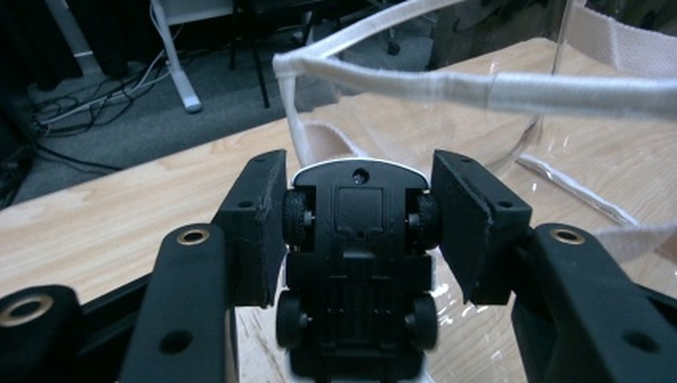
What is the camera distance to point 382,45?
1.911 meters

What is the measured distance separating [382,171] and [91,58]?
6.809ft

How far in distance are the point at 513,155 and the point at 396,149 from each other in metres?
0.124

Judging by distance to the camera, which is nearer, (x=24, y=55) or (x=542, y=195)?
(x=542, y=195)

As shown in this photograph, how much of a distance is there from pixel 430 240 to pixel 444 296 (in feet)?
0.580

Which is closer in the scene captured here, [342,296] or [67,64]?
[342,296]

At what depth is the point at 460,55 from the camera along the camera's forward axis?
4.470 feet

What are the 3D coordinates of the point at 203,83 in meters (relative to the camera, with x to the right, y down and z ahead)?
(-0.647, -0.517, 1.653)

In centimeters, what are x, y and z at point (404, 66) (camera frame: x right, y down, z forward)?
(33.4, -63.6, 175.2)

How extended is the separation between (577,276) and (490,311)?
8.42 inches

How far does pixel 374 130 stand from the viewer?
1.310ft

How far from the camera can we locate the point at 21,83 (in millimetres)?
1500

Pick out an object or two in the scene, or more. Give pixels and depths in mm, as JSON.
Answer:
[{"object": "small toy car", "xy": [356, 264], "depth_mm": 96}]

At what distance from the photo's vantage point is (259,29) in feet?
6.281

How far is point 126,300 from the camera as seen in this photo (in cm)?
6.8

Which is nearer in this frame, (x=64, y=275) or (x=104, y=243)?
(x=64, y=275)

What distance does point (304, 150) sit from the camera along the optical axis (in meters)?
0.186

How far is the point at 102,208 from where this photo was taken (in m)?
0.305
